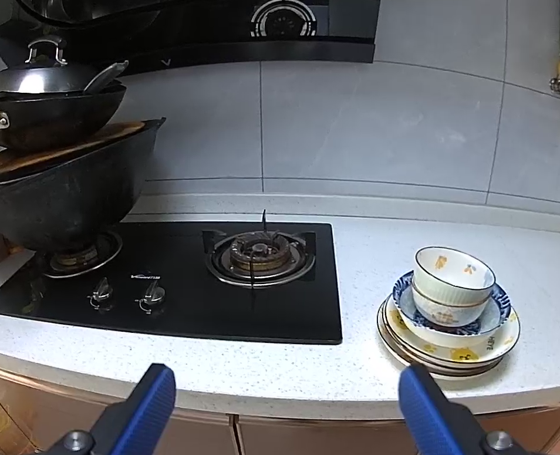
<question>What's the 3D distance the surface at 343,144 to the surface at 243,363 in cm? Leave out the unit.</question>
<answer>54.7</answer>
<question>what depth is the surface at 440,368 at
[cm] Leave out the unit.</question>
<answer>37.4</answer>
<question>Which is farther from the spot the photo was taken from, the surface at 188,18 or the surface at 270,118?</question>
<answer>surface at 270,118</answer>
<question>Give the depth of the surface at 37,91 relative to the camera. [cm] Leave out the unit.</question>
<answer>44.8</answer>
<question>Work out whether the surface at 314,233 or the surface at 243,363 is the more distant one.</question>
<answer>surface at 314,233</answer>
<question>How far off is the surface at 343,144 from whoever took this picture in cm? Leave out the unit.</question>
<answer>79.9</answer>
